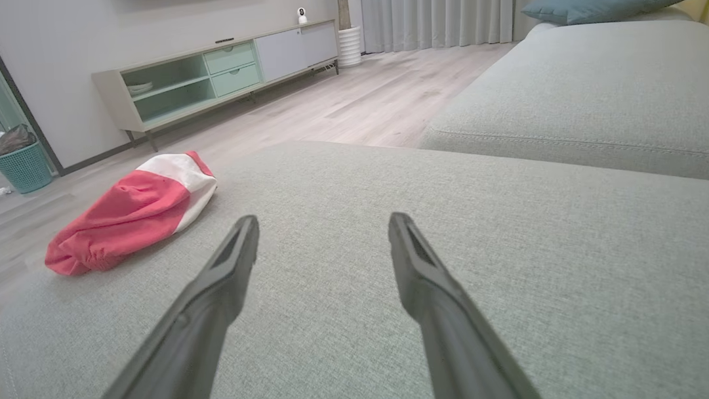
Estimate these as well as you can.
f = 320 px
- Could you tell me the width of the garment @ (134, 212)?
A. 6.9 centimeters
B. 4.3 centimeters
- A
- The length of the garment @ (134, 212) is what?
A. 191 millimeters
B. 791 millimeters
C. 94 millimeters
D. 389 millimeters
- A
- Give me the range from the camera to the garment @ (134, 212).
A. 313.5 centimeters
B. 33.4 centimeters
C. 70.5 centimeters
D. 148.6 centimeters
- B
